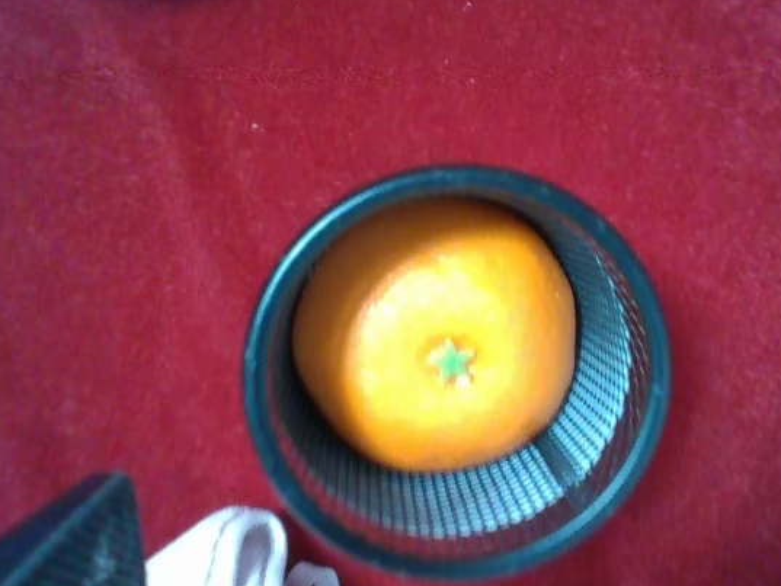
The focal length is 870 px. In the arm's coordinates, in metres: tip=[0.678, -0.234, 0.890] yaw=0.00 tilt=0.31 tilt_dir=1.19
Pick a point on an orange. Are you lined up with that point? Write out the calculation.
Orange: at (435, 323)
Where the gripper would land: (425, 390)
Offset right in the picture ≈ 0.003 m
Offset up in the picture ≈ 0.016 m
Picture right, in the arm's axes = (cos(yaw), sin(yaw)) = (cos(0.00), sin(0.00)) = (1.000, 0.000)
Picture up, in the arm's axes = (-sin(yaw), cos(yaw)) = (0.000, 1.000)
Move = offset right × picture right + offset up × picture up = 0.003 × (1.000, 0.000) + 0.016 × (0.000, 1.000) = (0.003, 0.016) m
Goal = tip + move = (0.678, -0.234) + (0.003, 0.016) = (0.681, -0.218) m
Distance to move = √(0.003² + 0.016²) = 0.016 m
Lined up (within 0.02 m)? 0.016 < 0.02, so yes
